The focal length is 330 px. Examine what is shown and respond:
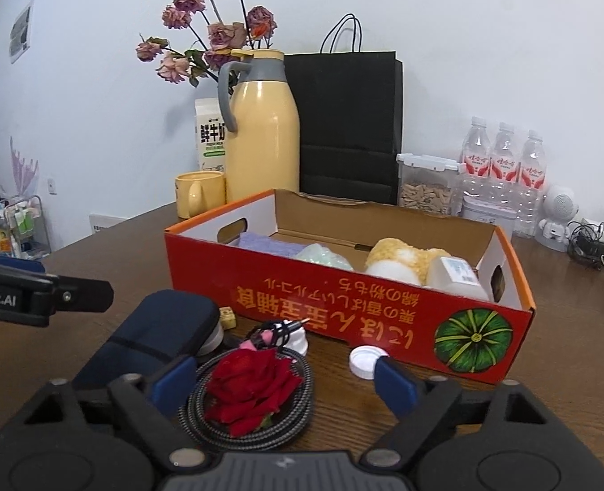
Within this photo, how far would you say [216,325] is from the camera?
9.39 inches

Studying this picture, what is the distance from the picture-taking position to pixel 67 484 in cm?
3.5

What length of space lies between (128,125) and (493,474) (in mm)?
1246

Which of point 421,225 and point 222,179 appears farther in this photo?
point 222,179

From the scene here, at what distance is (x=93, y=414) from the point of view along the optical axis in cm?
6.9

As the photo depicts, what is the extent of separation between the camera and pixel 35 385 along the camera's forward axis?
0.622ft

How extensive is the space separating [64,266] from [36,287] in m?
0.367

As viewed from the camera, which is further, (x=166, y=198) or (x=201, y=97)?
(x=166, y=198)

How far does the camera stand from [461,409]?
0.250 feet

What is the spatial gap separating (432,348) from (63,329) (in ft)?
1.118

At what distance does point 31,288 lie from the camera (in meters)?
0.114

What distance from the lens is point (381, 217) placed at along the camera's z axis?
446 millimetres

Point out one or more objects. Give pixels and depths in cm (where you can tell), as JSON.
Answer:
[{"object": "purple cloth pouch", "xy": [261, 241], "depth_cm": 41.2}, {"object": "iridescent plastic bag", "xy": [324, 255]}, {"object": "red fabric rose", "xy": [252, 385], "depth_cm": 17.0}, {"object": "coiled braided cable", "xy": [299, 410]}, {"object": "red cardboard box", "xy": [330, 307], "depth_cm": 25.4}, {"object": "yellow-white plush", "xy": [402, 260], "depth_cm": 30.1}]

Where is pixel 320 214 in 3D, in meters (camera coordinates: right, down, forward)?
(0.027, -0.045, 0.481)

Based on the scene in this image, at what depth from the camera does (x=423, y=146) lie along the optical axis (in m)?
0.674

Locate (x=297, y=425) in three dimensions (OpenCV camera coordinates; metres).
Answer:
(-0.002, 0.099, 0.165)

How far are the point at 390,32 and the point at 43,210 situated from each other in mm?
1848
